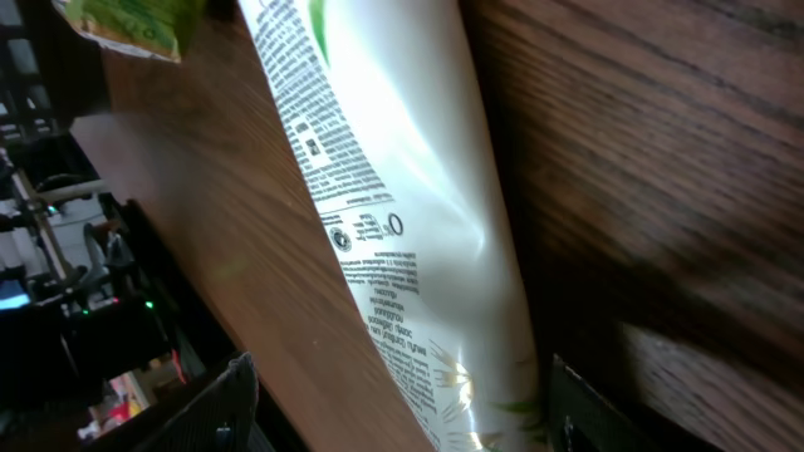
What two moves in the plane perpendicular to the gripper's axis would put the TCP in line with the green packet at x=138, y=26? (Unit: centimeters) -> Aligning the claw with the green packet at x=138, y=26 in the end effector's frame takes 10.1 centimeters left and 7.6 centimeters up.
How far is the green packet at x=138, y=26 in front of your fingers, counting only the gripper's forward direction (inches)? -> Something like 4.0 inches.
